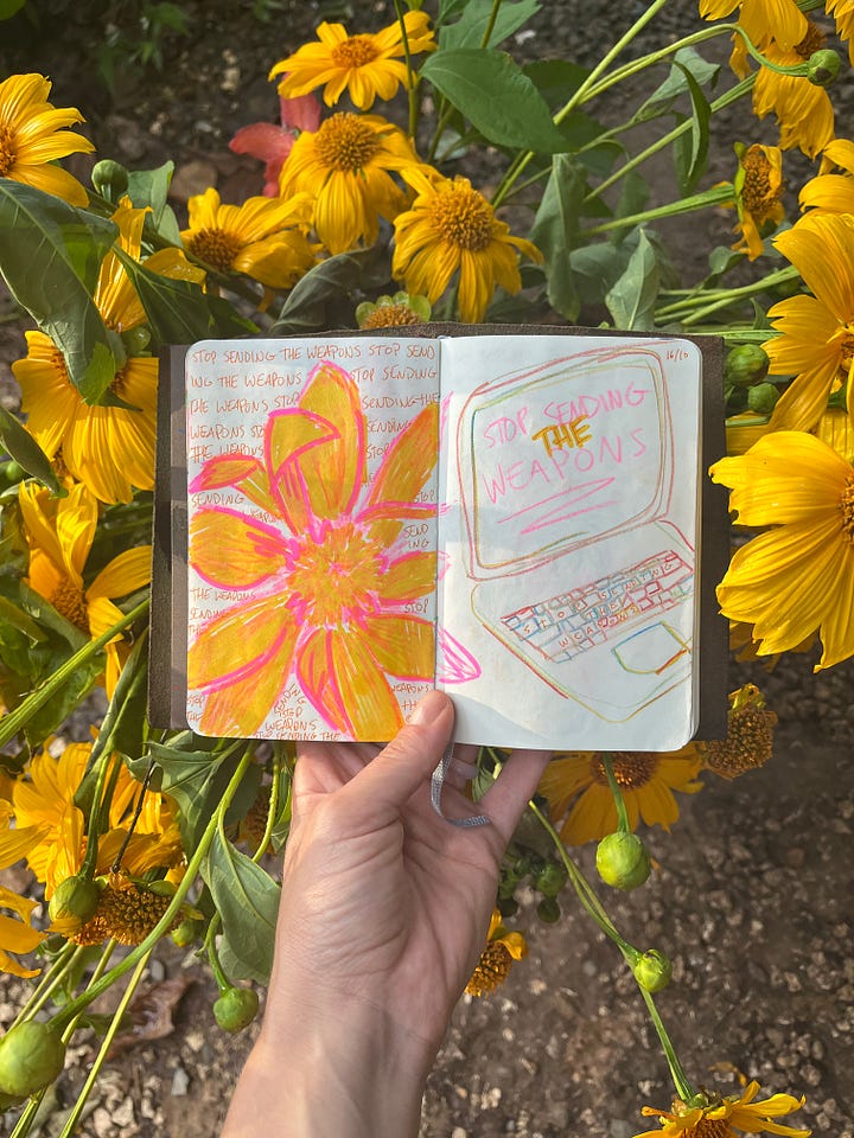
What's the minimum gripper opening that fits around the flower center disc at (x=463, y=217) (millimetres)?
27 mm.

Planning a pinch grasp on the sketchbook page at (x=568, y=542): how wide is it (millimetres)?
87 mm.

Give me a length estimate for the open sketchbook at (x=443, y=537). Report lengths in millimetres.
192 mm.

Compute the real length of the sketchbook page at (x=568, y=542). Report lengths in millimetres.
140 mm.

